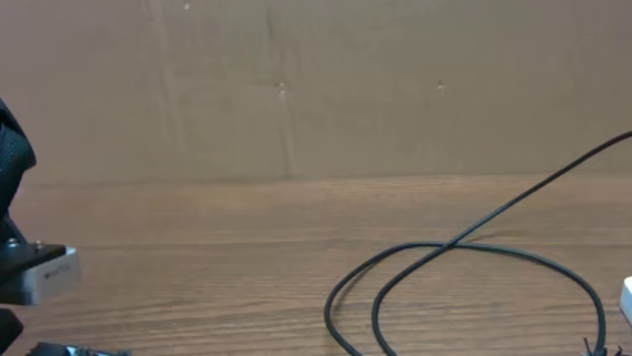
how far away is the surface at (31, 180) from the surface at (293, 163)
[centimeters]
37.7 cm

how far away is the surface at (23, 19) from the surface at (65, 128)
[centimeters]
13.7 cm

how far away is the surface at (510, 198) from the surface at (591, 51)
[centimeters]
18.8 cm

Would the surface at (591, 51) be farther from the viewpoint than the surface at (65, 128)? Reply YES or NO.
NO

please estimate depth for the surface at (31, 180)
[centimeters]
73.2 cm

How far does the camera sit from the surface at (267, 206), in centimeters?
59.5 cm

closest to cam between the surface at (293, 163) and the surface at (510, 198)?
the surface at (510, 198)

